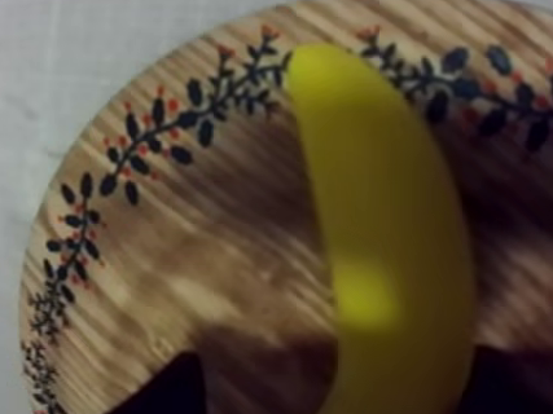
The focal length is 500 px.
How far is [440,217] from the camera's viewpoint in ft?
0.360

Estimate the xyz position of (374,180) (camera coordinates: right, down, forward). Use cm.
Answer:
(2.2, -0.6, 11.0)

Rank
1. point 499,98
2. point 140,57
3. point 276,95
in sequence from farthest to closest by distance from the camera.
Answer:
1. point 140,57
2. point 276,95
3. point 499,98

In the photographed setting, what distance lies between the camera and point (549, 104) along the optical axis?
0.368 ft

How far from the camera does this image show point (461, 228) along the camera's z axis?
0.369 ft

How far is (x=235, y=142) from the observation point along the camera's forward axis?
15.1 centimetres

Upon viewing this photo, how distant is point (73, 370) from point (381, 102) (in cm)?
17.5

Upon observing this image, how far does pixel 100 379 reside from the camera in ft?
0.654

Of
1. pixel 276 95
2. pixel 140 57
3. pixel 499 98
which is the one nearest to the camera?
pixel 499 98

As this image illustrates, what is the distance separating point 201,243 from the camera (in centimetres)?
16.5

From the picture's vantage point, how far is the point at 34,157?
0.205m

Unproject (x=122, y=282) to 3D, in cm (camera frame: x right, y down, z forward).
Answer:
(-5.9, 2.8, 18.2)

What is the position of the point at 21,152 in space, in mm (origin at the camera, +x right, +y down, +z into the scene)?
(-117, -26, 208)

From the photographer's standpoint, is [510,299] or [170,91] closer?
[510,299]

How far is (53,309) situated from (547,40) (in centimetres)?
20.9

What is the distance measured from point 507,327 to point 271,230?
2.97 inches

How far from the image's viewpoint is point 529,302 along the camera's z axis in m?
0.125

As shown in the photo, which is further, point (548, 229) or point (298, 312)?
point (298, 312)

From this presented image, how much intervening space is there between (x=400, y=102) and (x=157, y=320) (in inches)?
4.64

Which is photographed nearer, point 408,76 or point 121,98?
point 408,76

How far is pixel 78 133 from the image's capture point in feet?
0.630

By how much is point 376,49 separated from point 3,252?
20.5 cm

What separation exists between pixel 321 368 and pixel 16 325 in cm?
17.3
